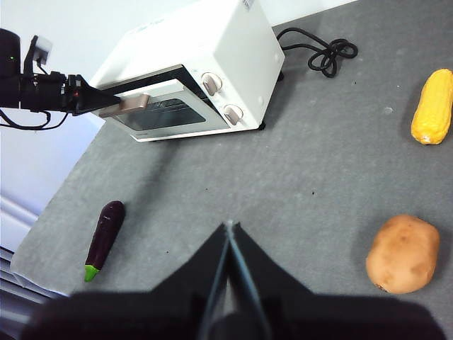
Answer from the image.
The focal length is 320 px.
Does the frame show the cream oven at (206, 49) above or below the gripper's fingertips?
Above
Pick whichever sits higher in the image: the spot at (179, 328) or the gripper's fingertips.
The gripper's fingertips
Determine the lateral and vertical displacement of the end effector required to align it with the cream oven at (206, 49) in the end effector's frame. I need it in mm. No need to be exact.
left 39; up 65
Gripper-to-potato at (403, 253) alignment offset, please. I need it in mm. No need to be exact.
right 177; down 128
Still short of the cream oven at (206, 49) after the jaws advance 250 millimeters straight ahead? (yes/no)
Yes
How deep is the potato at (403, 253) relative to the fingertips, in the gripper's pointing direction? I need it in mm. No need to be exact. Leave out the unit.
160
